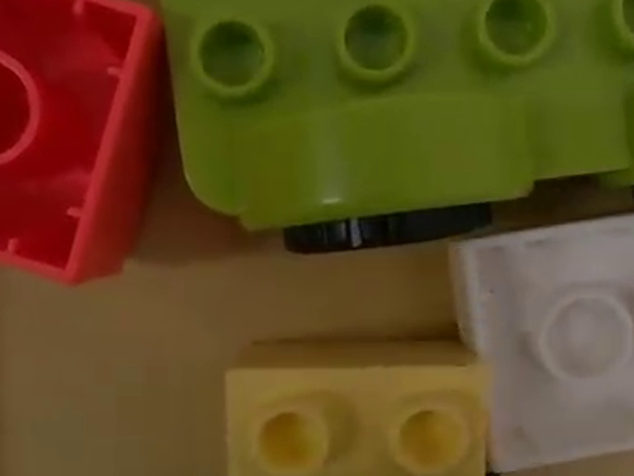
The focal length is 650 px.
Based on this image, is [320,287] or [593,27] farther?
[320,287]

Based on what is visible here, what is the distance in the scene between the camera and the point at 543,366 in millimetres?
88

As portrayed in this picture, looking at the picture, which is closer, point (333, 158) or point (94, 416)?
point (333, 158)

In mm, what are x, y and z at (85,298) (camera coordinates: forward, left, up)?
(98, 34, -9)

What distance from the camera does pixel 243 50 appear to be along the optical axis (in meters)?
0.078

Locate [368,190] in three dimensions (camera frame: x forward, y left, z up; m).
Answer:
(0.070, -0.006, 0.005)

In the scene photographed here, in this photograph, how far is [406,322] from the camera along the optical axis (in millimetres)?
100

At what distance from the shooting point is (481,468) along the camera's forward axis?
0.078 metres

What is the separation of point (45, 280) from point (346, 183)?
0.173ft

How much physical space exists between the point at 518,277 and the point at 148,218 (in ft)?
0.178

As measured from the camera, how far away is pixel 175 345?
0.323 ft

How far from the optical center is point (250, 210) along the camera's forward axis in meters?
0.077

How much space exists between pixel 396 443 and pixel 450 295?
30 mm

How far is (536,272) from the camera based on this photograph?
0.293 feet

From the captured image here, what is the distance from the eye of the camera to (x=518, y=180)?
0.074 metres

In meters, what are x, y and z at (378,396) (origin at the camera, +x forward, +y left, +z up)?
(0.079, -0.008, -0.020)

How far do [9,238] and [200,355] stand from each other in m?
0.032

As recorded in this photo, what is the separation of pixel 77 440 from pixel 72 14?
0.199 feet

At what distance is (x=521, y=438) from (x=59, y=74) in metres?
0.078

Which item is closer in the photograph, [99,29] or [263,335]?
[99,29]

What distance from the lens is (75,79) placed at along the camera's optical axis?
0.279 ft
